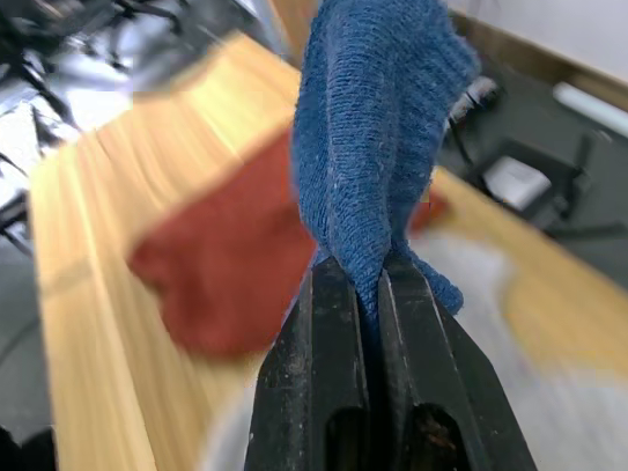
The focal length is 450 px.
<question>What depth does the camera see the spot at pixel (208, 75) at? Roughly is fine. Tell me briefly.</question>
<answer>In camera coordinates, the spot at pixel (208, 75) has a depth of 48 centimetres.</answer>
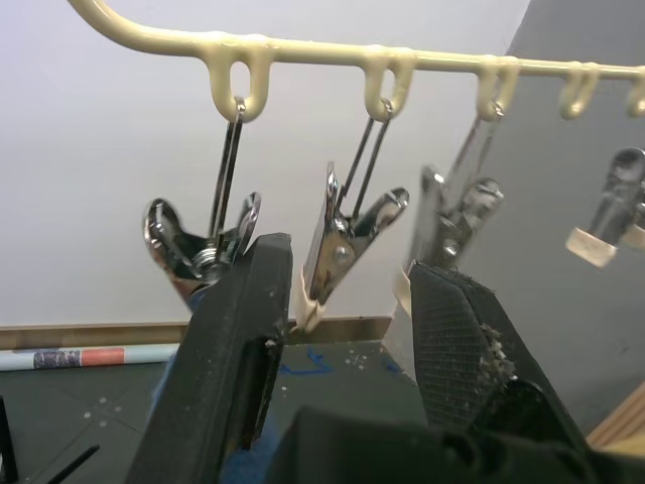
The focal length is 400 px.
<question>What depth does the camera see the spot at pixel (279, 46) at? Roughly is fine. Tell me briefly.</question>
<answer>In camera coordinates, the spot at pixel (279, 46) has a depth of 12 centimetres.</answer>
